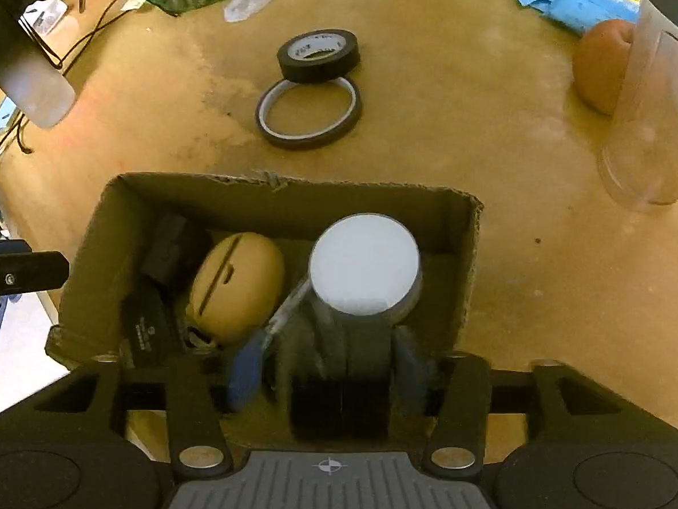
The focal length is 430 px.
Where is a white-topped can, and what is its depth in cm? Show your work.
Pixel: (364, 273)
Opposite edges: (309, 275), (419, 253)
Apparent span = √((419 - 309)² + (275 - 253)²) = 112 px
Real span ≈ 5.3 cm
Depth = focal length × real span / apparent span = 430 × 5.3 / 112 = 20.3 cm
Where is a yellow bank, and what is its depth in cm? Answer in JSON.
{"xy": [237, 287], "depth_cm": 23.9}
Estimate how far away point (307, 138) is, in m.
0.325
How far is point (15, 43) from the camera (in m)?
0.368
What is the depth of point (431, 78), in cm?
34.1
